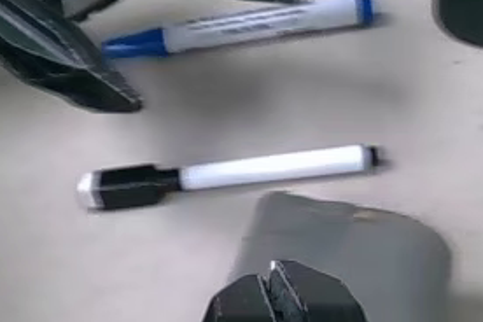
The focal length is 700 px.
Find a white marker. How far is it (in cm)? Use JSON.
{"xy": [121, 188], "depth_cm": 25.2}
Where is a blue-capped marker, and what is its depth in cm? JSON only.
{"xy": [343, 9], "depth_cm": 30.0}
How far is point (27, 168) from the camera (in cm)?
28.4
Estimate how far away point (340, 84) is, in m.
0.28
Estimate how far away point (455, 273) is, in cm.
20.3
